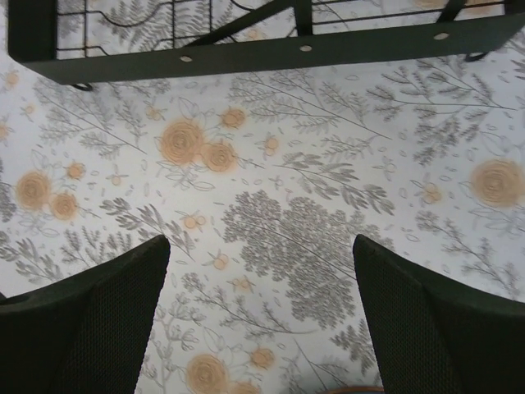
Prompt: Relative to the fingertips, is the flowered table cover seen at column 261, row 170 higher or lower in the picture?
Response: higher

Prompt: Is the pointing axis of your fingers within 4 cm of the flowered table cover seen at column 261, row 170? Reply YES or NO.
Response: NO

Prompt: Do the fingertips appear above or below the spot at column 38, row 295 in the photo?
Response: above

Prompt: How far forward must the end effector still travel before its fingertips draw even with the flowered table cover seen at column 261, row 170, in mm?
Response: about 131 mm

